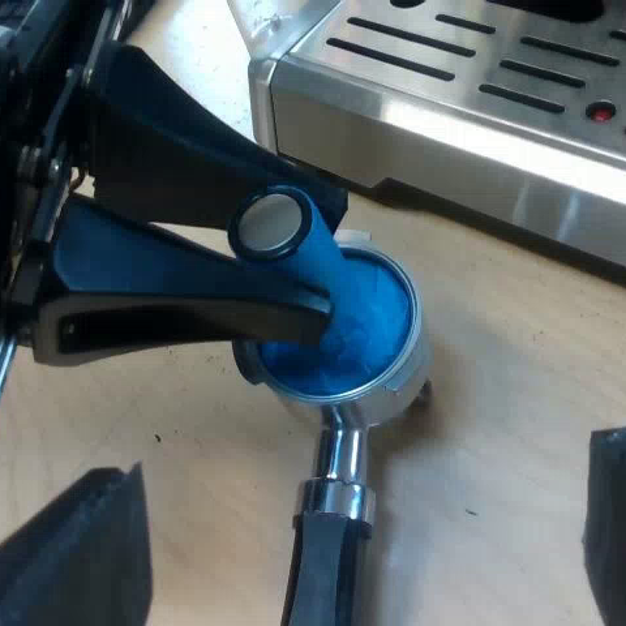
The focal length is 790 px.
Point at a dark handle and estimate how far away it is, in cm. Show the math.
Pixel: (327, 561)
Edges: (291, 567), (359, 576)
Apparent span = √((359 - 291)² + (576 - 567)²) = 69 px
Physical span ≈ 2.0 cm
Distance = focal length × physical span / apparent span = 790 × 2.0 / 69 = 22.9 cm
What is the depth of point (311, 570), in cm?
23.8
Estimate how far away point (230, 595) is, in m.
0.279
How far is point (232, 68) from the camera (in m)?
0.455
